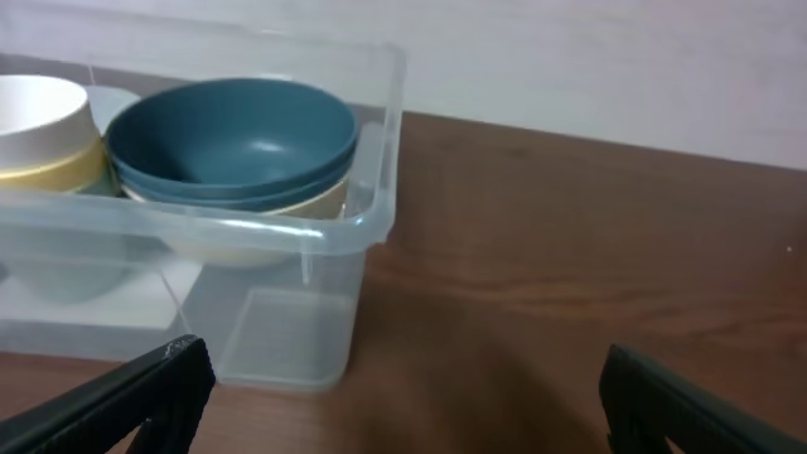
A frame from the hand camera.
distance from fingertips to the blue bowl at pixel [231, 139] - 12.3 inches
the container at pixel [270, 313] sideways distance from gripper - left 2.5 inches
the container at pixel [270, 313] along-axis offset from fingertips - 3.7 inches
